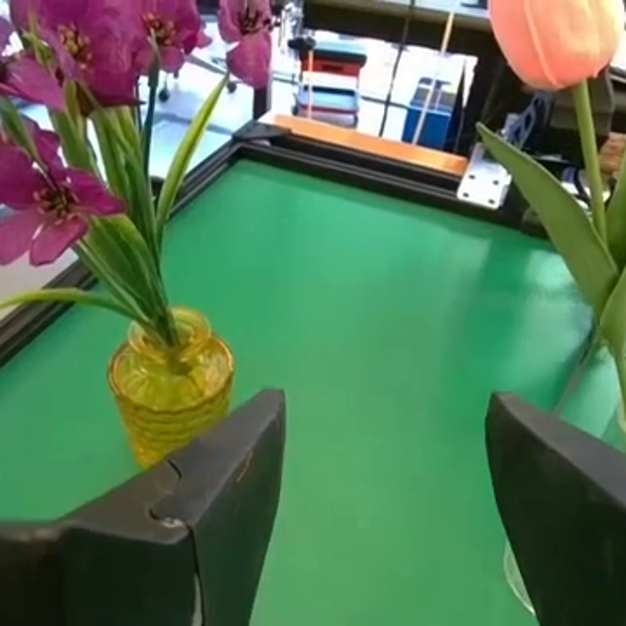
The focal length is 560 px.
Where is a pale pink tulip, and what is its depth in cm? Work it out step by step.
Pixel: (557, 35)
Endpoints: (499, 45), (618, 45)
Size in the image = 618 - 499 = 119 px
Real size ≈ 3.5 cm
Distance = focal length × real size / size in the image = 560 × 3.5 / 119 = 16.5 cm
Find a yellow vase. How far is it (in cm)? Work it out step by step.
Pixel: (171, 378)
Endpoints: (117, 406), (231, 356)
Size in the image = √((231 - 117)² + (406 - 356)²) = 124 px
Real size ≈ 7.0 cm
Distance = focal length × real size / size in the image = 560 × 7.0 / 124 = 31.6 cm
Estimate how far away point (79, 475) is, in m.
0.35
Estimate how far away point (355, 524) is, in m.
0.35
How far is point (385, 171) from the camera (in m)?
0.72
